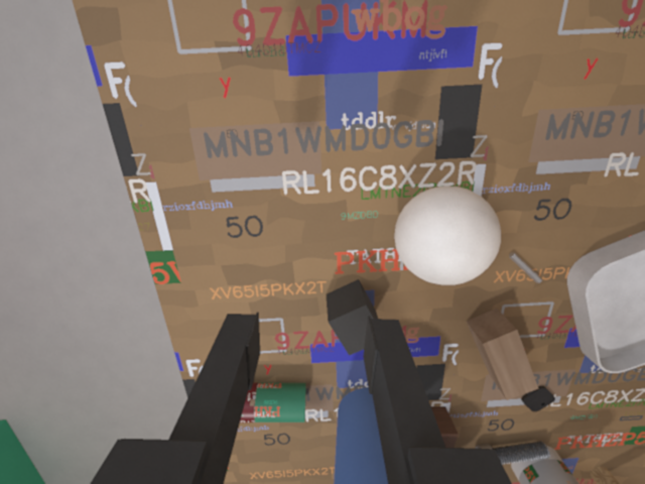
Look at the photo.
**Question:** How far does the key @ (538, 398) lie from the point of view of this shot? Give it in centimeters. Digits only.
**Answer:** 31.9

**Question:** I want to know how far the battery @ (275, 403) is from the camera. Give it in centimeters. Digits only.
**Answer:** 27.6

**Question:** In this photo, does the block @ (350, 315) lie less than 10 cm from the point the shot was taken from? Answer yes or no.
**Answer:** No.

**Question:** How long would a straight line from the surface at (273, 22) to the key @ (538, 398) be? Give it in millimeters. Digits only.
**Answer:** 406

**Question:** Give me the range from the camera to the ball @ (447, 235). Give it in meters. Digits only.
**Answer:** 0.182

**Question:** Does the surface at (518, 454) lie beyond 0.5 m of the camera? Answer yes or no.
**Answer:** No.

